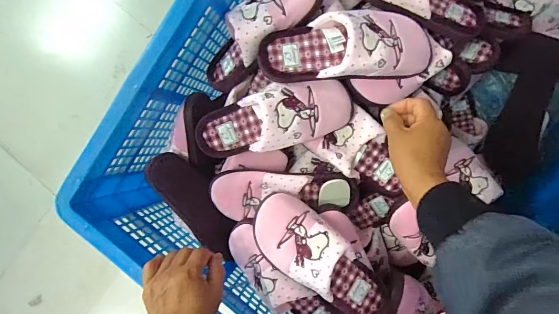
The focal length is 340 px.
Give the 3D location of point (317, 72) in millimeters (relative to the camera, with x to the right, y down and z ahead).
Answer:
(54, -122, 484)

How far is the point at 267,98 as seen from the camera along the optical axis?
472 millimetres

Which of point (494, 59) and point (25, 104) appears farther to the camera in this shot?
point (25, 104)

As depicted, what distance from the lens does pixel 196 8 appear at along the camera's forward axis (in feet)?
1.456

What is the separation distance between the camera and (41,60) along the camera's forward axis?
1.265 meters

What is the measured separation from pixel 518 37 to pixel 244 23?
0.468 meters

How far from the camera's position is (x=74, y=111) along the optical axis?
1445mm

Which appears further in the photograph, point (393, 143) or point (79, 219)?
point (79, 219)

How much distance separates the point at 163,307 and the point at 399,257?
44.6 centimetres

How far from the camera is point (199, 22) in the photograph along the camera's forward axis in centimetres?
47.7

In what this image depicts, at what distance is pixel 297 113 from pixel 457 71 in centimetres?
30.3

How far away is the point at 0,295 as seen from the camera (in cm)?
104.5

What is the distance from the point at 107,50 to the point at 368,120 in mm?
1311

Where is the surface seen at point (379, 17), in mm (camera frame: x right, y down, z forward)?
(140, -196, 470)

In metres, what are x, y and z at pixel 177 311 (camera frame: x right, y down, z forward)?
(-0.125, 0.188, 0.410)

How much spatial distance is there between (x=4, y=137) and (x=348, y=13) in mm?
1365

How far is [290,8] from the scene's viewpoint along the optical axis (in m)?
0.471

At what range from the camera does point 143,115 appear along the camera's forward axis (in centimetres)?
50.1

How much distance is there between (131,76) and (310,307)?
0.452m

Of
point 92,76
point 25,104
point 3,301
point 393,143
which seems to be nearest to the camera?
point 393,143

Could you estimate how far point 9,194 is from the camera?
1269mm

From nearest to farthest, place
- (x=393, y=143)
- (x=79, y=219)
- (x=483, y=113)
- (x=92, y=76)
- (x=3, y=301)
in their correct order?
(x=393, y=143) < (x=79, y=219) < (x=483, y=113) < (x=3, y=301) < (x=92, y=76)

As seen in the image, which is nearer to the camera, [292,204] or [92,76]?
[292,204]
